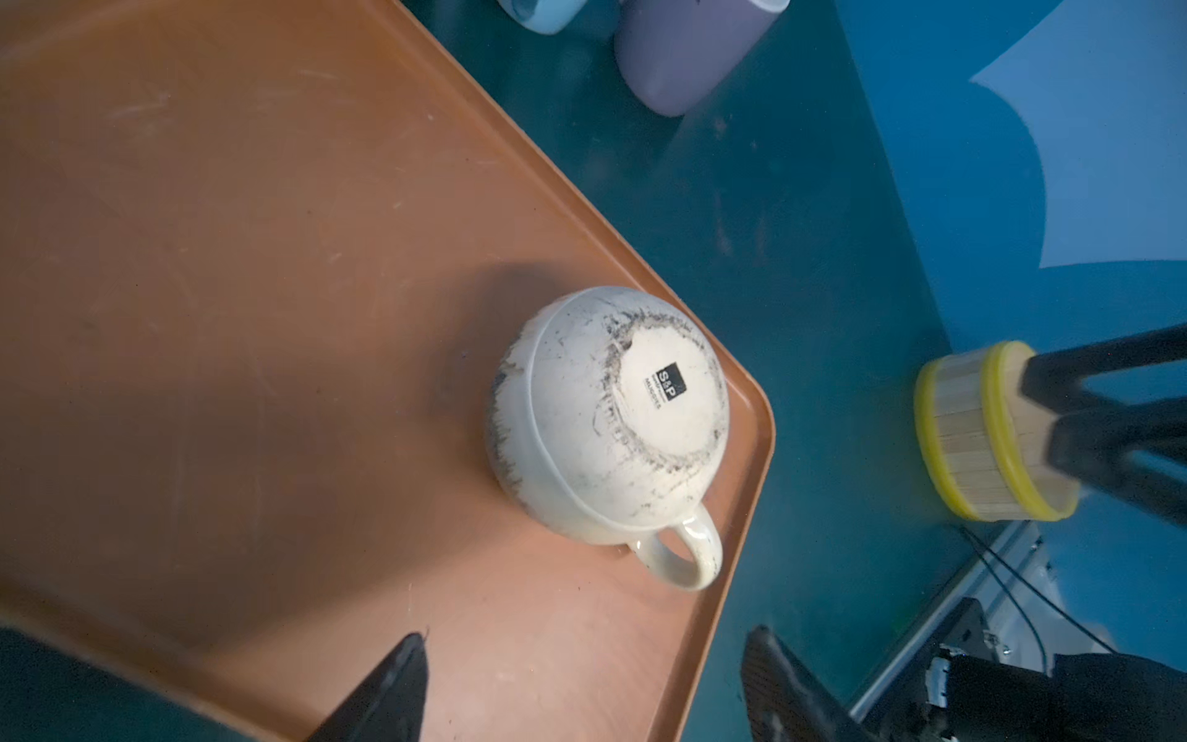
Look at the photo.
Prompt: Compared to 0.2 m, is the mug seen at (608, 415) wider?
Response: no

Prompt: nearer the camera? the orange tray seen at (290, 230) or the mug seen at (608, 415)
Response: the mug

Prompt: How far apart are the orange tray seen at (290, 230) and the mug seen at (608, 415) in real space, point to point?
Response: about 158 mm

